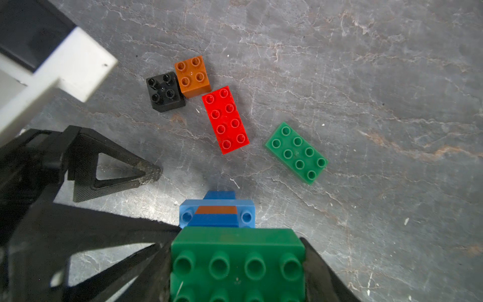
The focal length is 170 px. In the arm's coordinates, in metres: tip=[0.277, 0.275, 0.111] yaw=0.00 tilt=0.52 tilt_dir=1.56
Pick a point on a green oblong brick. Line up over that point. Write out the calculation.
Green oblong brick: at (235, 239)
Spot straight below the gripper: (237, 246)
Error right in the picture: about -0.001 m
Error up in the picture: about 0.009 m
Picture right, in the arm's axes = (cos(yaw), sin(yaw)) = (cos(0.00), sin(0.00)) = (1.000, 0.000)
Picture up, in the arm's axes = (-sin(yaw), cos(yaw)) = (0.000, 1.000)
Move = error right * picture right + error up * picture up = -0.001 * (1.000, 0.000) + 0.009 * (0.000, 1.000) = (-0.001, 0.009) m
Target = tip + move = (0.277, 0.275) + (-0.001, 0.009) = (0.276, 0.284) m
Length of the move = sqrt((-0.001)^2 + 0.009^2) = 0.009 m
Lined up before the move (within 0.02 m)? 0.009 < 0.02, so yes
